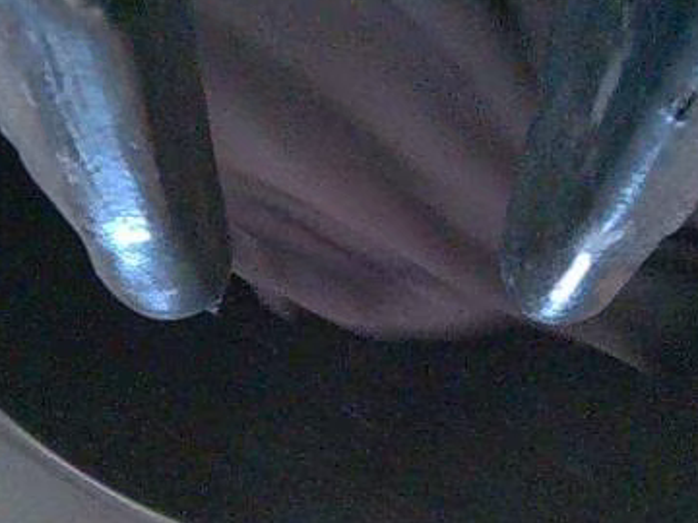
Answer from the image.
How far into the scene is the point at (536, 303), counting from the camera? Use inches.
Depth: 3.8 inches.
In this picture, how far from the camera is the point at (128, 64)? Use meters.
Estimated at 0.063 meters.
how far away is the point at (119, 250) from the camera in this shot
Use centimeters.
Somewhere near 8.1 centimeters.
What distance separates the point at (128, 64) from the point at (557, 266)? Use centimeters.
About 5.0 centimeters, straight-line.
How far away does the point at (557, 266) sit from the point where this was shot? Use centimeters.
Approximately 8.8 centimeters.
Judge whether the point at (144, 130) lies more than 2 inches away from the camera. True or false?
true
